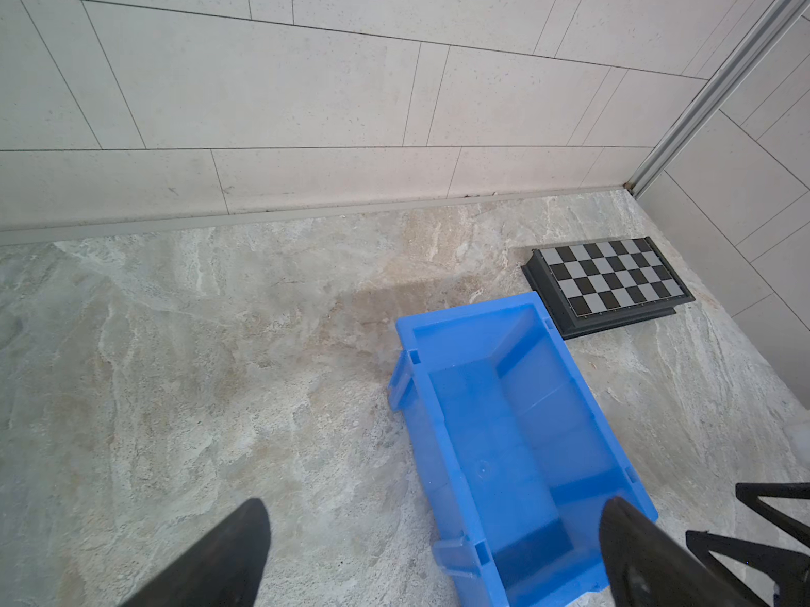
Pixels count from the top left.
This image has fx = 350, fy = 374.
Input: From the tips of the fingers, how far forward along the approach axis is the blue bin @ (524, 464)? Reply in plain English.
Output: 8.0 in from the fingertips.
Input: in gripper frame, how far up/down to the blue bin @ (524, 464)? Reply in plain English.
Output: Move 9.2 in down.
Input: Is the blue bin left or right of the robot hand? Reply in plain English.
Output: Right!
